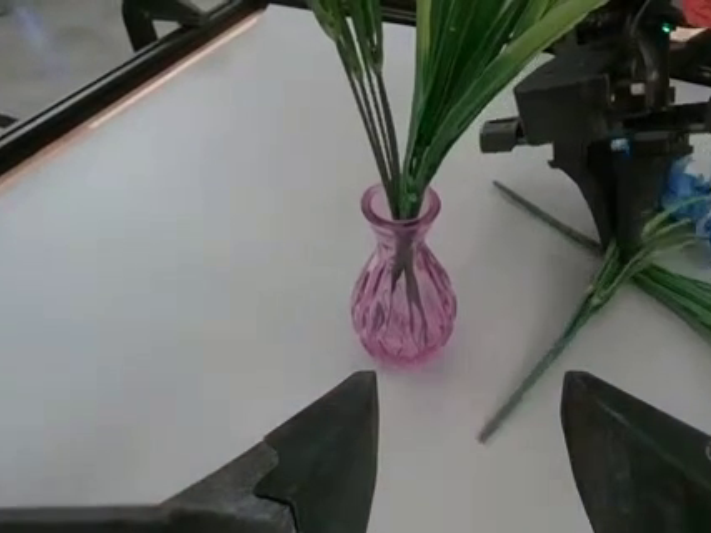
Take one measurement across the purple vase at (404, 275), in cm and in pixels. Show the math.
Physical size: about 4.7 cm
Edges: (360, 275), (447, 275)
Size in the image = 447 - 360 = 87 px
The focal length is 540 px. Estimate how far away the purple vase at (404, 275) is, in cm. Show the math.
Distance = focal length * physical size / size in the image = 540 * 4.7 / 87 = 29.2 cm
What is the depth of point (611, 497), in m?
0.084
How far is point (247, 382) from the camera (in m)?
0.318
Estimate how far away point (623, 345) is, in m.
0.341
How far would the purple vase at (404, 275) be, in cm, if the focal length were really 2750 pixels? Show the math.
Distance = focal length * physical size / size in the image = 2750 * 4.7 / 87 = 148.6 cm
